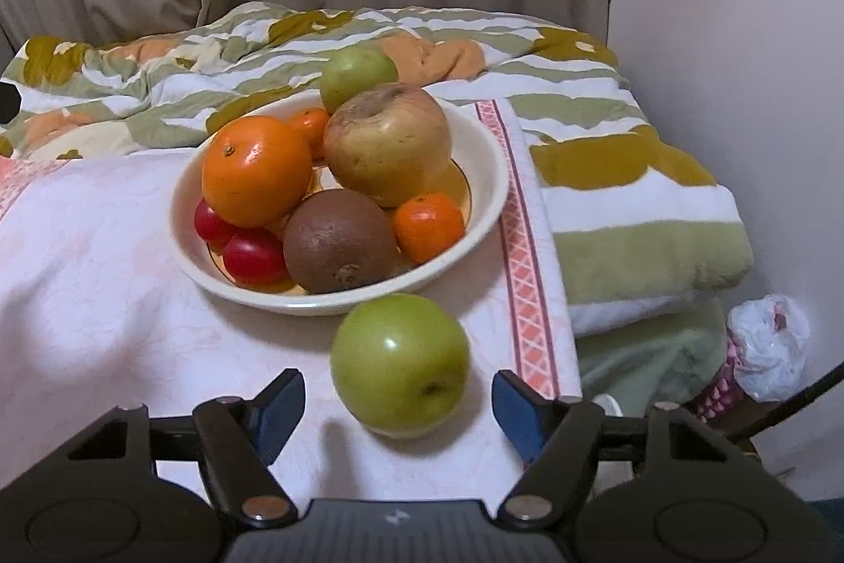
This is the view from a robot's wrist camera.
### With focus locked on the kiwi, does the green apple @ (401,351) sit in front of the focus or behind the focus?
in front of the focus

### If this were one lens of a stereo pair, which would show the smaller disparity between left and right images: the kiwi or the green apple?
the kiwi

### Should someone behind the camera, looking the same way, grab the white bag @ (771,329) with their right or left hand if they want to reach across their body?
left

